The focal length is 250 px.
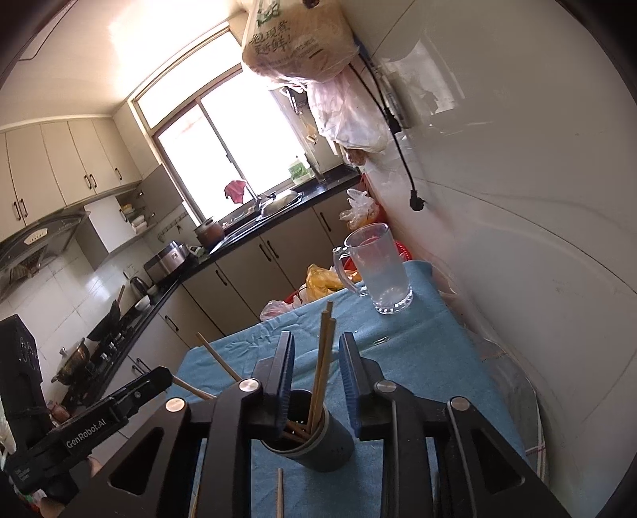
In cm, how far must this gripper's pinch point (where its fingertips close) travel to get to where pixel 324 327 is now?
4.3

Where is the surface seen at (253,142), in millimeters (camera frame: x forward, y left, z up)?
(1757, 499, 1095)

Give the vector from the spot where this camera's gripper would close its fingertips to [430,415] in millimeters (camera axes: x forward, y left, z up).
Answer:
(-67, -36, -8)

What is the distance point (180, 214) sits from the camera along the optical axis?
1.927 m

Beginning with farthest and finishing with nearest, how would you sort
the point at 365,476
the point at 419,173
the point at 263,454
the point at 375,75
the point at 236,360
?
the point at 236,360 > the point at 419,173 > the point at 375,75 > the point at 263,454 > the point at 365,476

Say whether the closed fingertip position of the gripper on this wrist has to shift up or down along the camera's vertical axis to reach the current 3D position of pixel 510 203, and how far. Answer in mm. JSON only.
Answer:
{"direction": "up", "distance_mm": 130}

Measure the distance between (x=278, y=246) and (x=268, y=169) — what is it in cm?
79.6

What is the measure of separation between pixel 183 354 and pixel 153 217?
136.3 centimetres

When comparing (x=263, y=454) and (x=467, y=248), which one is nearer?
(x=263, y=454)

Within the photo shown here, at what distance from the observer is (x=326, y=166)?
1743 millimetres

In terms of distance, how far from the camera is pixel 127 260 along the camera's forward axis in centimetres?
172.7

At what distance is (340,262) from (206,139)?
1.979m

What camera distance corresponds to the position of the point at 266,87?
1.515ft

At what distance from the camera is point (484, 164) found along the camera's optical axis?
0.806ft

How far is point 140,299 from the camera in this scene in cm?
163.4

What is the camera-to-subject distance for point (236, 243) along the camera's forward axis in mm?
1498

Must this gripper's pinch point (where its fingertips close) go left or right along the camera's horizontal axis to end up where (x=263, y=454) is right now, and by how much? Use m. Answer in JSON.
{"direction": "left", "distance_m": 0.078}

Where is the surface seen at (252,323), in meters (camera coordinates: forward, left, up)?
(1.799, 0.471, -0.368)

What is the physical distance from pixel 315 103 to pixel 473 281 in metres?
0.559

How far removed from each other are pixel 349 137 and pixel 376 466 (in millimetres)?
645

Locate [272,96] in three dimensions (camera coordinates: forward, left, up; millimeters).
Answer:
(1521, 322, 1401)

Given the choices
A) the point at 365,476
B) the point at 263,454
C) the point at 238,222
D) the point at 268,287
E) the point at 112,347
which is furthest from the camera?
the point at 238,222

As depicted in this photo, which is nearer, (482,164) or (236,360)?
(482,164)

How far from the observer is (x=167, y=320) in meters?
1.350

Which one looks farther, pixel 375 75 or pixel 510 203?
pixel 375 75

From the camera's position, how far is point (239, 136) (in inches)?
68.04

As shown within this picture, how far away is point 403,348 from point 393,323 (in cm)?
6.1
